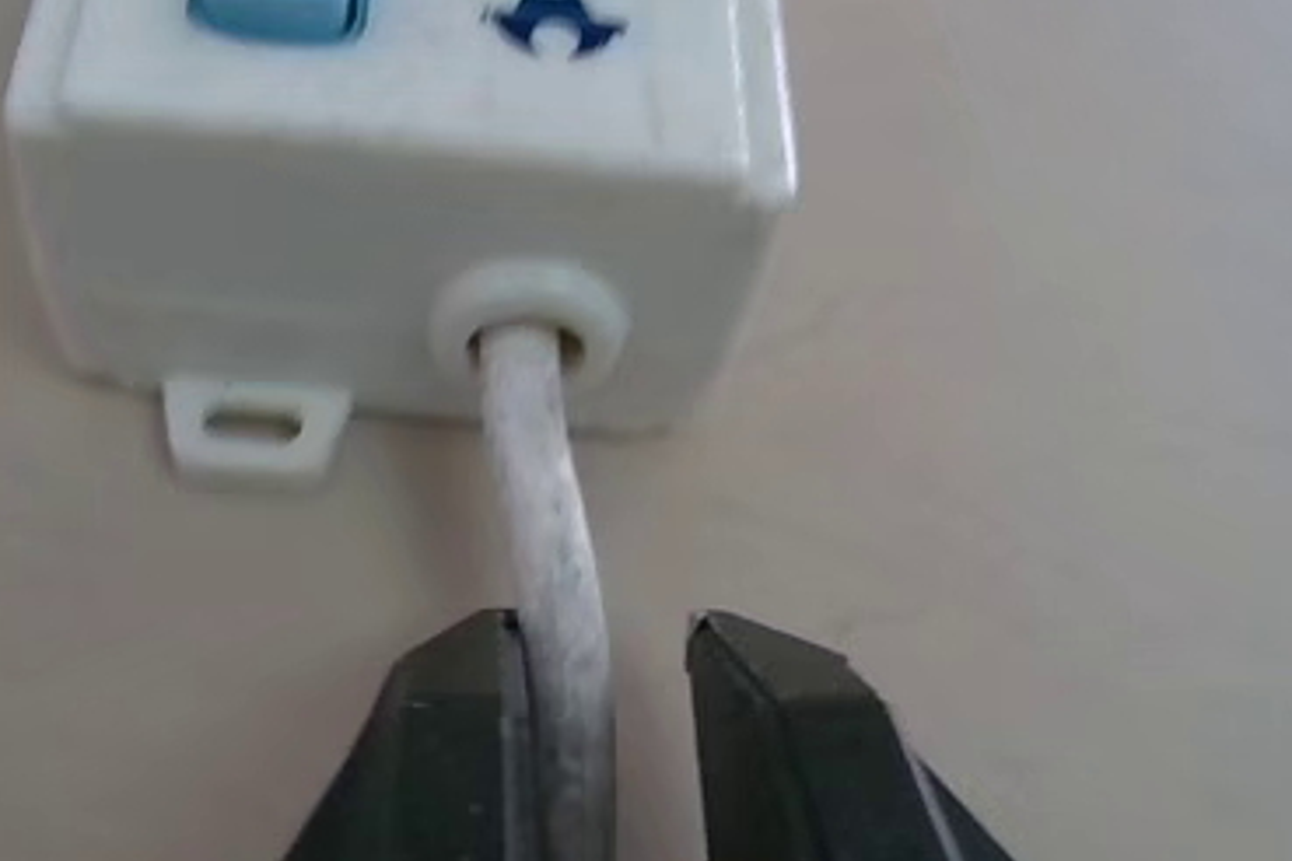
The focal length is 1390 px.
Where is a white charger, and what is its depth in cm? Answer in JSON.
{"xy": [393, 75], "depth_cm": 10.1}
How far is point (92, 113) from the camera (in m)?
0.099
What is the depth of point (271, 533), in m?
0.118
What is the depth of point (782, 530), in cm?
12.3
